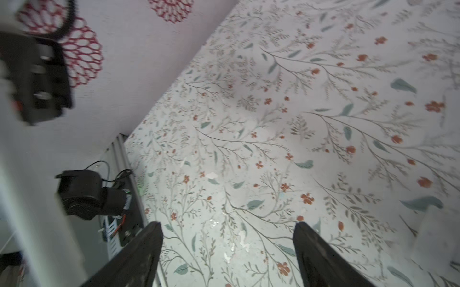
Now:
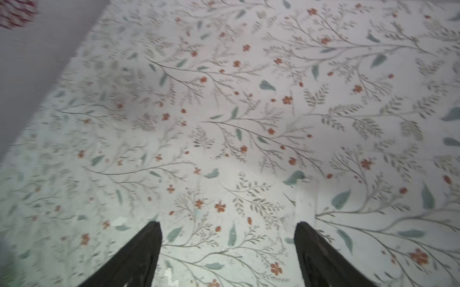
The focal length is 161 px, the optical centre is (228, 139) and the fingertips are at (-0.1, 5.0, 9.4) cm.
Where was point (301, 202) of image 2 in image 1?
[430, 236]
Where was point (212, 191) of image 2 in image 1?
[302, 181]
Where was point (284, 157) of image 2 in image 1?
[411, 174]
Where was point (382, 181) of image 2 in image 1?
out of view
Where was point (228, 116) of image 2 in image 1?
[337, 111]
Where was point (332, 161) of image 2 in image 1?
out of view
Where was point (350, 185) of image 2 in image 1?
out of view
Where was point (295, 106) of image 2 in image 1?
[446, 116]
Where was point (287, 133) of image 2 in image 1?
[424, 146]
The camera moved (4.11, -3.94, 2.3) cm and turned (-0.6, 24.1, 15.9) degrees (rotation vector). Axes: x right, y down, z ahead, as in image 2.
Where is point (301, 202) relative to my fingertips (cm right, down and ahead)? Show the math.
In image 1: (430, 236)
Lens distortion: small
Without the rotation = (430, 236) rotated by (0.6, -24.1, -15.9) degrees = (322, 171)
Parallax in y = 171 - 202 = -31 px
Pixels from centre = 171 - 139 = 32 px
Depth = (focal length * move down - pixels from centre * move ahead) / parallax = (161 * (-3.94) - 32 * 2.3) / (-31) = (-634.34 - 73.6) / (-31) = -707.94 / (-31) = 22.8 cm
Right of the camera ~ 10.4 cm
Down from the camera ~ 8.4 cm
From the fingertips = (right, down, depth) - fingertips = (10.4, 8.4, 22.8) - (-0.1, 5.0, 9.4) = (10.5, 3.4, 13.4) cm
Between the fingers? no
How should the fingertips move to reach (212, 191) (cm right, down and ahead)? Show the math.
In image 1: (302, 181)
Lens distortion: small
Without the rotation = (302, 181) rotated by (0.6, -24.1, -15.9) degrees = (238, 164)
Parallax in y = 164 - 191 = -27 px
Pixels from centre = 164 - 139 = 25 px
Depth = (focal length * move down - pixels from centre * move ahead) / parallax = (161 * (-3.94) - 25 * 2.3) / (-27) = (-634.34 - 57.5) / (-27) = -691.84 / (-27) = 25.6 cm
Right of the camera ~ -2.5 cm
Down from the camera ~ 7.8 cm
From the fingertips = (right, down, depth) - fingertips = (-2.5, 7.8, 25.6) - (-0.1, 5.0, 9.4) = (-2.4, 2.8, 16.2) cm
Between the fingers? no
